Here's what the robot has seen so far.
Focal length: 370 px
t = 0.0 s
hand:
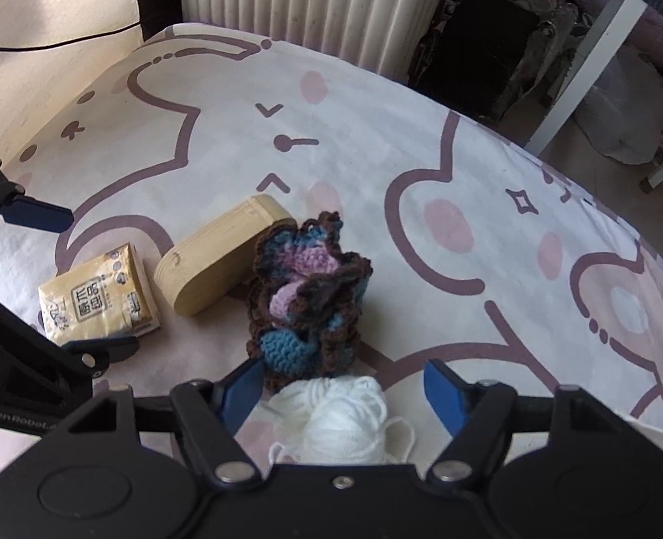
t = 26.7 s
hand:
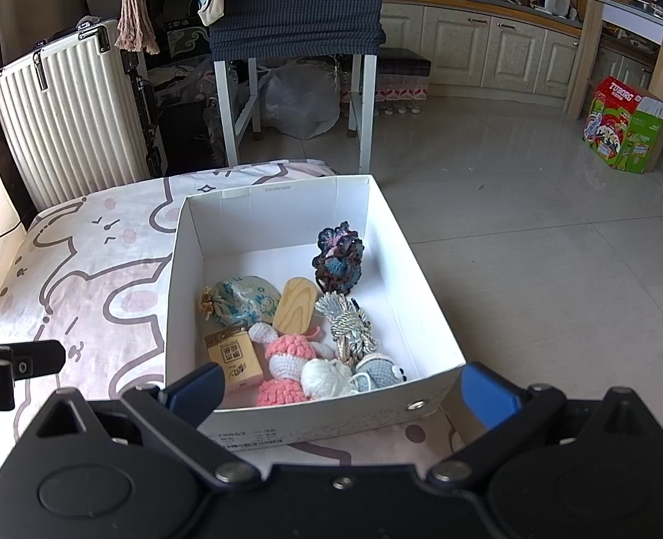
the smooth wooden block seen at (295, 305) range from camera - 17.4 inches
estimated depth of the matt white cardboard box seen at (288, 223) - 20.6 inches
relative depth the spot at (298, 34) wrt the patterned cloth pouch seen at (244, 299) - 8.6 inches
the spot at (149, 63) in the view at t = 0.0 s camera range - 12.9 inches
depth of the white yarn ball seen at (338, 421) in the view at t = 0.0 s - 5.7 inches
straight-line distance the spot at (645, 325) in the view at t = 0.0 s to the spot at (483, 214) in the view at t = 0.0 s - 8.7 inches
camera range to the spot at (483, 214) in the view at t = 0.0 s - 11.8 inches
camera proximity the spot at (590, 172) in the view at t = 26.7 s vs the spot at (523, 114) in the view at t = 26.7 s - the spot at (590, 172) in the view at t = 26.7 s
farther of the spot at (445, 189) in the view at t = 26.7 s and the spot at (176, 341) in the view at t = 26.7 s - the spot at (445, 189) in the view at t = 26.7 s
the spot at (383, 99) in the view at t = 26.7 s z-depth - 49.8 inches
